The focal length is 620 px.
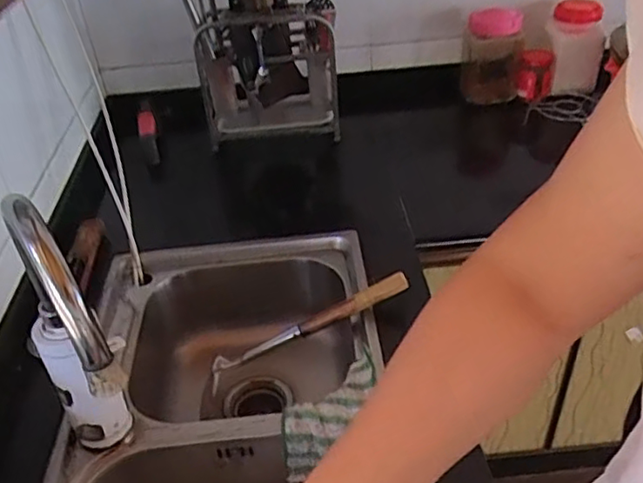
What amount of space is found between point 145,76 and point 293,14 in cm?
40.1

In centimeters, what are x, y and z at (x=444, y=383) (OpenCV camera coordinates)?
(7.6, 8.8, 37.7)

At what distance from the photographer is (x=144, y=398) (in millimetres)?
1004

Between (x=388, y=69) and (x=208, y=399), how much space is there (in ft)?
2.746

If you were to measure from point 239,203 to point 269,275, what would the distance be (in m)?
0.368

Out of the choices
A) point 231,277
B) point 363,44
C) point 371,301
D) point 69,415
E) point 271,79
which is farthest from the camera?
point 363,44

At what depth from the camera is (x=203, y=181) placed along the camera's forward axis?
4.129 feet

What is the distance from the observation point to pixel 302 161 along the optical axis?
4.379 feet

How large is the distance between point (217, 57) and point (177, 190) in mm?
271

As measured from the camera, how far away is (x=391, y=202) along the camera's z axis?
1.391 metres

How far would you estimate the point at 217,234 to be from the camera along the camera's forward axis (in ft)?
4.375

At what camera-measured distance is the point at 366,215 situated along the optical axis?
1.393 metres

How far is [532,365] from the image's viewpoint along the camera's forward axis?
15.20 inches

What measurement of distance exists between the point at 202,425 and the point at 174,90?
889 millimetres

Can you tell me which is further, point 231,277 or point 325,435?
point 231,277

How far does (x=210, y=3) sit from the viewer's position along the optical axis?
110.2 centimetres

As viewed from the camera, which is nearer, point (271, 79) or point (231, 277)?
point (231, 277)

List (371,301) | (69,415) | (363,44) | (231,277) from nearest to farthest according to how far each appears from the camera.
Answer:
1. (69,415)
2. (371,301)
3. (231,277)
4. (363,44)

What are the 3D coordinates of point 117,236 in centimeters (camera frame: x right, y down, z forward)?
(-37.7, -0.9, 114.3)

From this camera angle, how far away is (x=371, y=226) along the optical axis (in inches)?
54.93

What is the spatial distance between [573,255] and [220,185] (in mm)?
996

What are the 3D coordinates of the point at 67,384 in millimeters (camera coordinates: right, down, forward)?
(-267, 150, 643)
